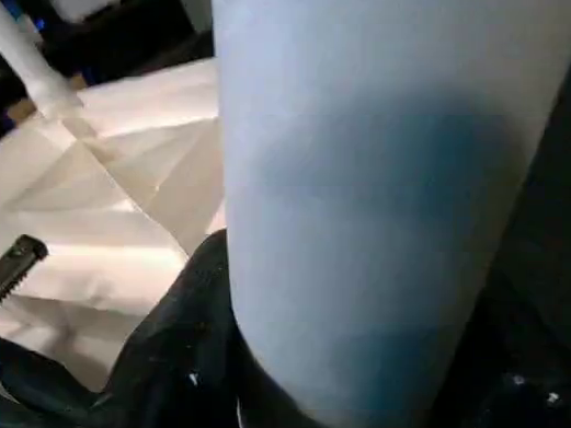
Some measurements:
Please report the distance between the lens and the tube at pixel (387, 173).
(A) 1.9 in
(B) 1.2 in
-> (A)
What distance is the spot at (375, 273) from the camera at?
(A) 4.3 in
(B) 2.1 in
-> (B)
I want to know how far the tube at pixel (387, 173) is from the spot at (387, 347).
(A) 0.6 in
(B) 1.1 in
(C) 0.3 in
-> (B)
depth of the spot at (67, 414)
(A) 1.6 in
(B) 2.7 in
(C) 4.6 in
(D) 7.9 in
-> (D)
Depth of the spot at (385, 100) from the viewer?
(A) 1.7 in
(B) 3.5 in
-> (A)
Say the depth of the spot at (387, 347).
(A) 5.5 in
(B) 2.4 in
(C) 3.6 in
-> (B)
